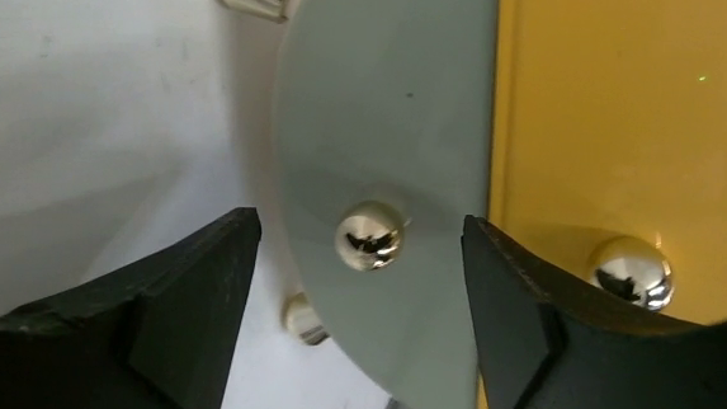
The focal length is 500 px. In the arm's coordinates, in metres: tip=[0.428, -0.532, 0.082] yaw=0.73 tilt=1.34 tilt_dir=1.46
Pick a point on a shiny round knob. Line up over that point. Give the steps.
Shiny round knob: pixel (369, 238)
Where the gripper would land: (189, 206)
Offset right in the picture ≈ 0.009 m
Offset up in the picture ≈ -0.008 m
Picture right, in the arm's axes = (cos(yaw), sin(yaw)) = (cos(0.73), sin(0.73)) = (0.745, 0.667)
Picture up, in the arm's axes = (-sin(yaw), cos(yaw)) = (-0.667, 0.745)
Move = offset right × picture right + offset up × picture up = 0.009 × (0.745, 0.667) + (-0.008) × (-0.667, 0.745) = (0.012, 0.000) m
Target = tip + move = (0.428, -0.532) + (0.012, 0.000) = (0.440, -0.532) m
Distance to move = √(0.012² + 0.000²) = 0.012 m
Already lined up (within 0.02 m)? 0.012 < 0.02, so yes
